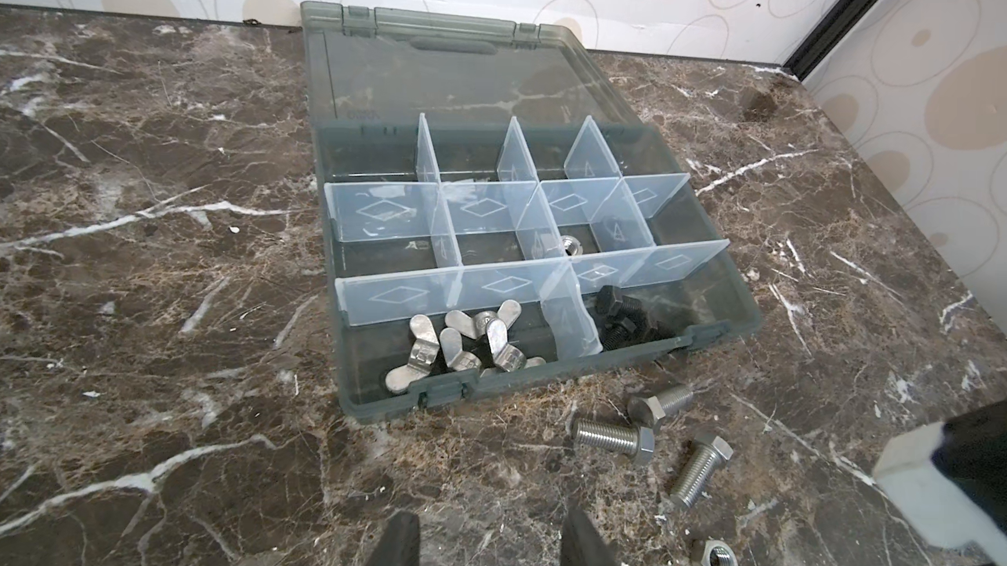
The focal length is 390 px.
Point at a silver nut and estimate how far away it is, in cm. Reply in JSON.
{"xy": [712, 555], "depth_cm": 25.3}
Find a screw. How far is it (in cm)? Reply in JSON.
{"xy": [712, 449], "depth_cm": 26.5}
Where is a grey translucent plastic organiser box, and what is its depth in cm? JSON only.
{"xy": [453, 200], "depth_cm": 27.4}
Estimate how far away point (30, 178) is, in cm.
25.8
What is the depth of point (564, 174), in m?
0.372
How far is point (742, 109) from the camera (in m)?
0.512
